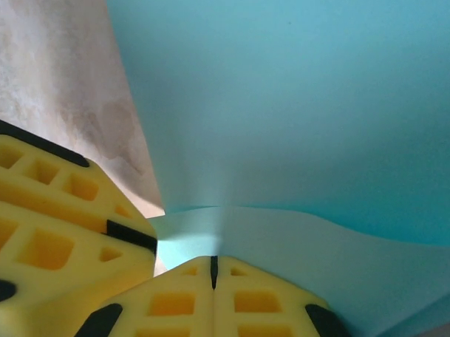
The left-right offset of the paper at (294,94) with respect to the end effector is 1.6 cm to the right.
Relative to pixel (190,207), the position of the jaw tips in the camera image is lower.
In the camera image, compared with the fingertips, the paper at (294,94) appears higher.
